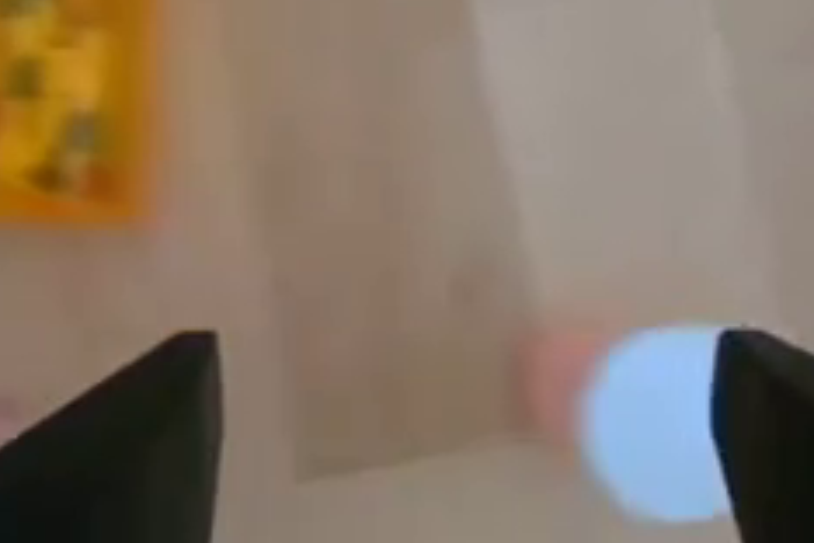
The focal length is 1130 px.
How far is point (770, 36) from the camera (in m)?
0.216
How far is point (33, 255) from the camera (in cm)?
20.8
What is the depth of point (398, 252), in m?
0.210
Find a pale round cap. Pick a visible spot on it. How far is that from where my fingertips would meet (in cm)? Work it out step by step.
Where the fingertips would meet: pixel (466, 375), depth ≈ 10.9 cm
Pale round cap: pixel (648, 398), depth ≈ 15.0 cm
Forward = object depth − fingertip depth = 15.0 − 10.9 = 4.1 cm
Right of the fingertips ≈ 2.8 cm
Down from the fingertips ≈ 1.0 cm
Straight-line distance = √(forward² + right² + down²) = √(4.1² + 2.8² + 1.0²) = 5.1 cm
